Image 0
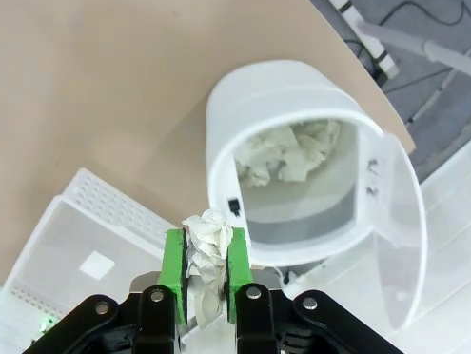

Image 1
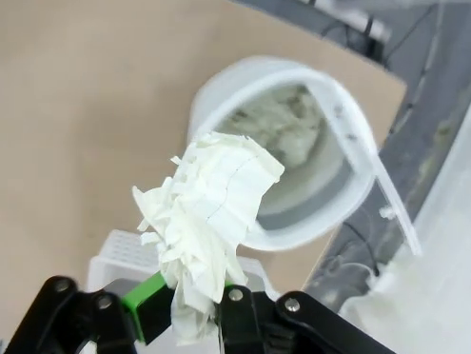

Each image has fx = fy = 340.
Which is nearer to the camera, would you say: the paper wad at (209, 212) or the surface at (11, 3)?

the paper wad at (209, 212)

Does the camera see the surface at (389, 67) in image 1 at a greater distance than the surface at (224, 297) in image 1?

yes

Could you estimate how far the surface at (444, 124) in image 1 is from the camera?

around 138.5cm

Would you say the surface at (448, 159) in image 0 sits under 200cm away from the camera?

yes

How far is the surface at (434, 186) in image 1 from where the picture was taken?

around 143.8cm

